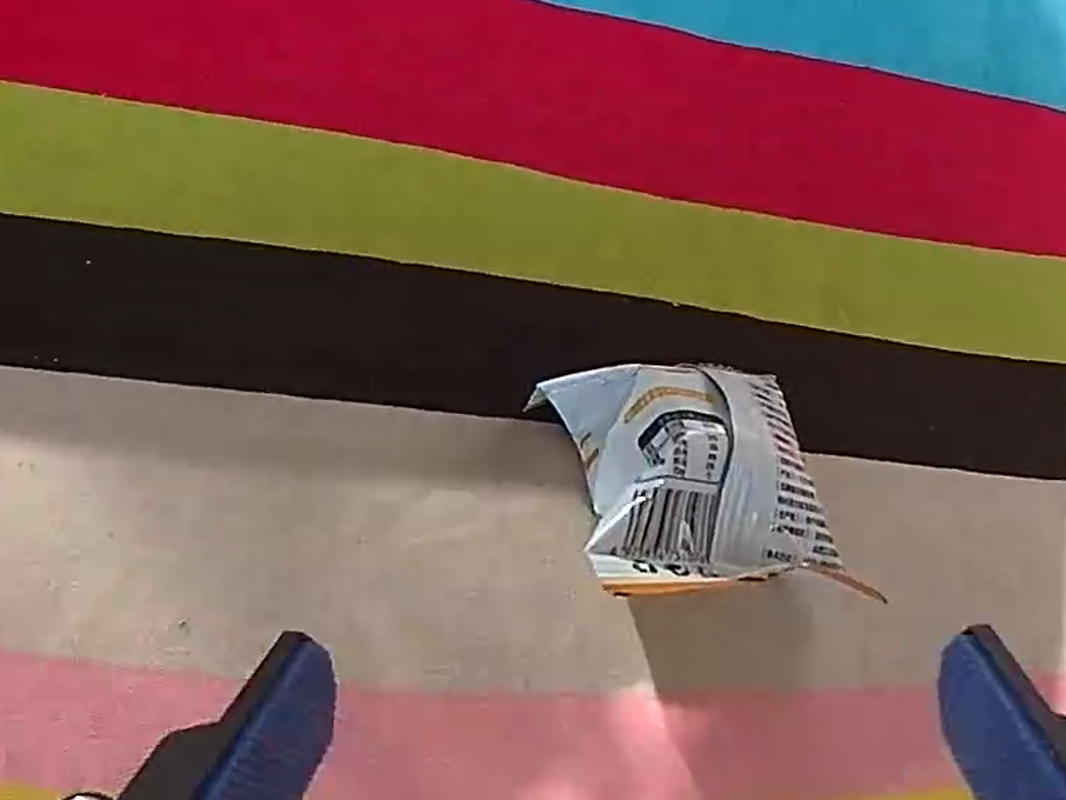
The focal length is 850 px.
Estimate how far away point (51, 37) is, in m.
0.178
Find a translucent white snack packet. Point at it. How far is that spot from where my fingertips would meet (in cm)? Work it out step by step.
Where the fingertips would meet: pixel (637, 637), depth ~ 13.1 cm
Translucent white snack packet: pixel (692, 464), depth ~ 14.7 cm
Forward = object depth - fingertip depth = 14.7 - 13.1 = 1.6 cm
Right of the fingertips ~ 1.0 cm
Down from the fingertips ~ -2.6 cm
Distance = sqrt(forward**2 + right**2 + down**2) = sqrt(1.6**2 + 1.0**2 + (-2.6)**2) = 3.2 cm
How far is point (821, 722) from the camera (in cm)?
15.2
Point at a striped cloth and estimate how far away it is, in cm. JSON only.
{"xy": [117, 53], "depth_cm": 18.8}
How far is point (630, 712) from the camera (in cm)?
14.1
